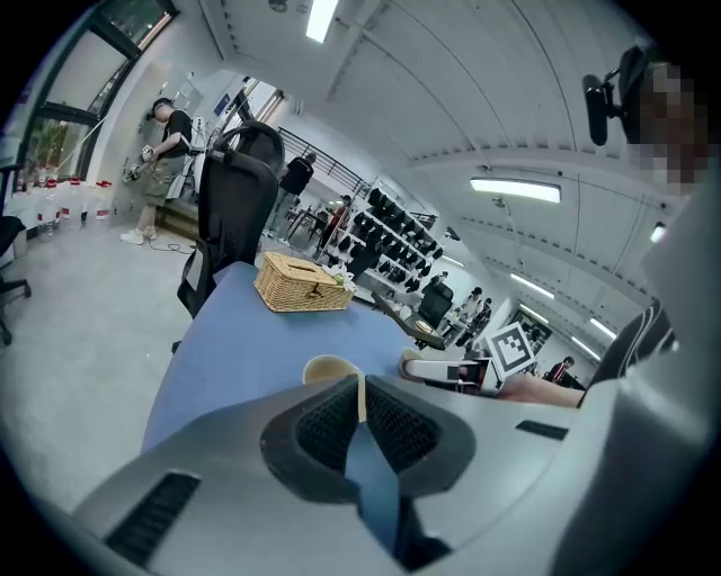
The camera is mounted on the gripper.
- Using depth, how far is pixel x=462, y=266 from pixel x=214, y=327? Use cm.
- 590 cm
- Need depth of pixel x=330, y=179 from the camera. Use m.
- 6.65 m
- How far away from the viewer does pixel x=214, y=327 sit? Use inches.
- 9 in
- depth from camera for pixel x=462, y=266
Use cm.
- 485 cm
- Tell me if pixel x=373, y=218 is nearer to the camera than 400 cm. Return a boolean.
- true
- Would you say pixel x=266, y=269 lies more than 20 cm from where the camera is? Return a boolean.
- true
